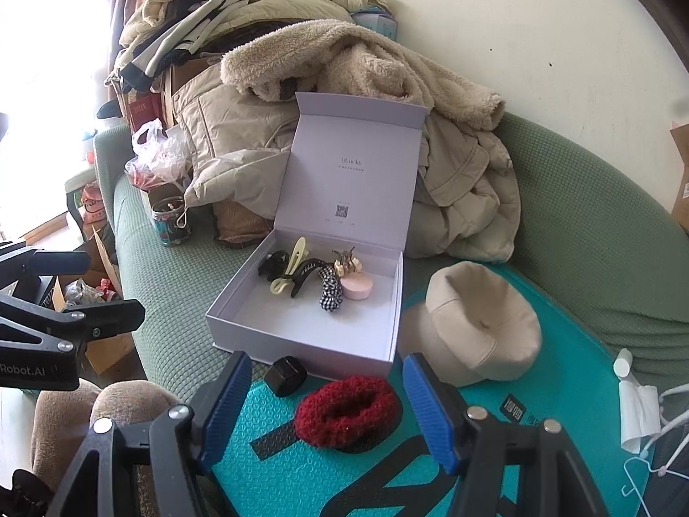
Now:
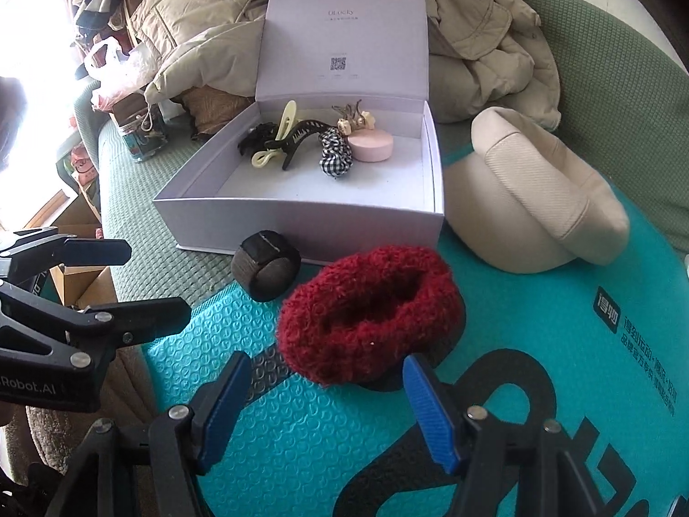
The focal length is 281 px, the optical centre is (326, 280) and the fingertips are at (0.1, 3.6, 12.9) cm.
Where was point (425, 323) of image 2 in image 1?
[374, 420]
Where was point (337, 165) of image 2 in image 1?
[332, 305]
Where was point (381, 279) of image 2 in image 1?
[354, 395]
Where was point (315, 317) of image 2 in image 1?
[319, 413]
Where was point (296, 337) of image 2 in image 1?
[309, 422]
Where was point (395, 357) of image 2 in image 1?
[358, 435]
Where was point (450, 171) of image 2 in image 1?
[408, 315]
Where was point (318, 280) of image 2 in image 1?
[321, 394]
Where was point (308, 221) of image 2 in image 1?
[310, 353]
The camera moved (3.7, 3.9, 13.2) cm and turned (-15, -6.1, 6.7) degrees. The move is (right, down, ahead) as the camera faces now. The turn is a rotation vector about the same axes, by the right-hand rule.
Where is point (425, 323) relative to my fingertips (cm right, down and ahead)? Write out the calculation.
Match in image 1: (374, 420)
Lens distortion: too large to triangulate
Depth ~ 13.1 cm
Right of the camera ~ 4.9 cm
Down from the camera ~ 2.1 cm
Offset = (right, down, depth) - fingertips = (4.9, 2.1, 13.1) - (0.1, 3.6, 12.9) = (4.8, -1.5, 0.2) cm
Is that point where the fingertips would close? maybe
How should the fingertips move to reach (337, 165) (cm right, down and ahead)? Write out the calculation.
Match in image 1: (332, 305)
Lens distortion: too large to triangulate
Depth ~ 25.4 cm
Right of the camera ~ 1.1 cm
Down from the camera ~ -11.1 cm
Offset = (right, down, depth) - fingertips = (1.1, -11.1, 25.4) - (0.1, 3.6, 12.9) = (1.0, -14.7, 12.5) cm
Is that point where the fingertips would close? no
